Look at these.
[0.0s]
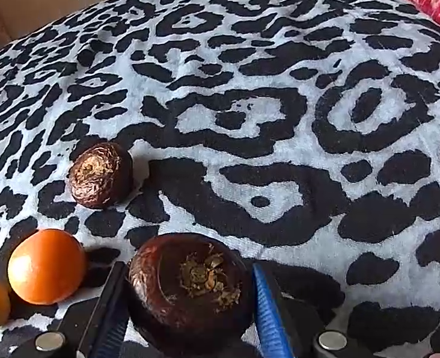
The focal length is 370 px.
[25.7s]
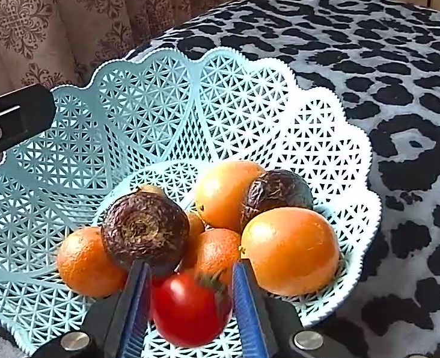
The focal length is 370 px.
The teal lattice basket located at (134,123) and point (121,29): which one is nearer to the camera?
teal lattice basket located at (134,123)
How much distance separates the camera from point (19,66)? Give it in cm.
57.7
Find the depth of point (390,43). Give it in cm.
35.2
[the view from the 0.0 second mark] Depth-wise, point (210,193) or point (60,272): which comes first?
point (60,272)
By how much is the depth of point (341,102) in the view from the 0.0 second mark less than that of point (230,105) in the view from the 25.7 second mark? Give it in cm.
4.6
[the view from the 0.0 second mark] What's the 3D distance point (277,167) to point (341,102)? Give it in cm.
6.0
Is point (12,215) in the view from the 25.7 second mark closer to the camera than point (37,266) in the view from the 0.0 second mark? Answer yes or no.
no
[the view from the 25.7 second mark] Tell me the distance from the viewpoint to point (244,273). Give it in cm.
11.2
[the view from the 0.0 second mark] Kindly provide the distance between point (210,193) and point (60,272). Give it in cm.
8.5
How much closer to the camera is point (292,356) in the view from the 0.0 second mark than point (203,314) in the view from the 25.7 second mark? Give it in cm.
3.6
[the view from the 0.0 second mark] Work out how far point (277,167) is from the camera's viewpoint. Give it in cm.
19.1
